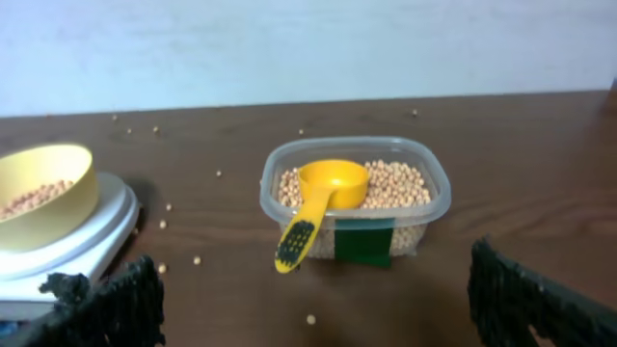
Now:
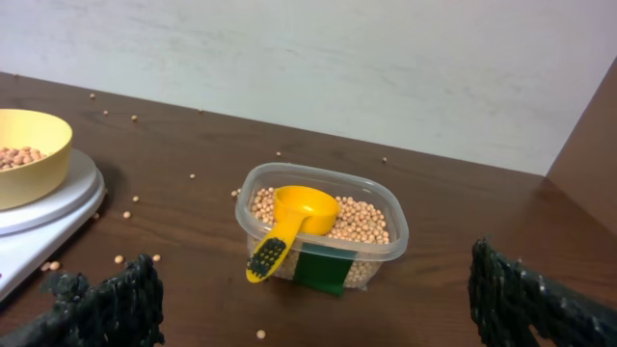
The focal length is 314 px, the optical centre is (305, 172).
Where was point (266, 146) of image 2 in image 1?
[287, 128]
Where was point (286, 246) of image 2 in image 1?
[315, 227]
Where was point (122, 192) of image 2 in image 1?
[156, 203]
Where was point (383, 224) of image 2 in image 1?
[421, 181]
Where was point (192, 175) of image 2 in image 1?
[219, 173]
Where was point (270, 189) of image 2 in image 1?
[294, 170]
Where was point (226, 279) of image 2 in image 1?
[267, 269]
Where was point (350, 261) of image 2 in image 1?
[390, 229]
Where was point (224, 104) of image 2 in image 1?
[237, 95]
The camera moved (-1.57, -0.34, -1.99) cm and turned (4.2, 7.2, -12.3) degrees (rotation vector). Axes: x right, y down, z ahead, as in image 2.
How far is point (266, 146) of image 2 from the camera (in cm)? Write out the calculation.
In image 1: (287, 128)
Lens distortion: small
Without the rotation = (287, 128) rotated by (-4.2, -7.2, 12.3) degrees = (255, 144)
Shift in x = 255 - 266 = -11 px
Pixels from centre = 255 - 305 = -50 px
Depth = (focal length * move right - pixels from centre * move ahead) / shift = (314 * (-1.57) - (-50) * (-1.99)) / (-11) = (-492.98 - 99.5) / (-11) = -592.48 / (-11) = 53.9 cm
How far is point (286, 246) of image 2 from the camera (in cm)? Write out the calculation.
In image 1: (315, 227)
Lens distortion: small
Without the rotation = (315, 227) rotated by (-4.2, -7.2, 12.3) degrees = (261, 248)
Shift in x = 261 - 286 = -25 px
Pixels from centre = 261 - 305 = -44 px
Depth = (focal length * move right - pixels from centre * move ahead) / shift = (314 * (-1.57) - (-44) * (-1.99)) / (-25) = (-492.98 - 87.56) / (-25) = -580.54 / (-25) = 23.2 cm
